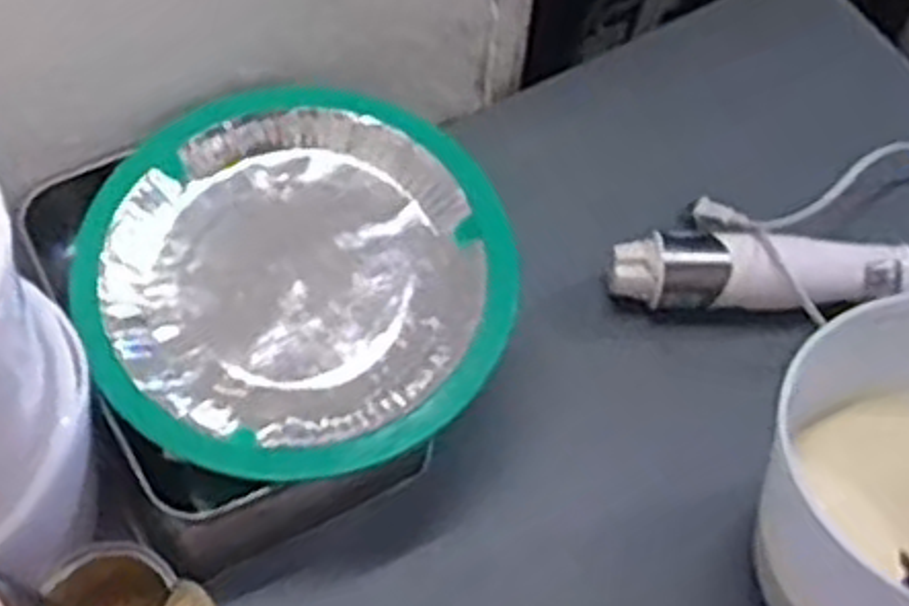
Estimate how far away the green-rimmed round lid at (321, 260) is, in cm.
71.3
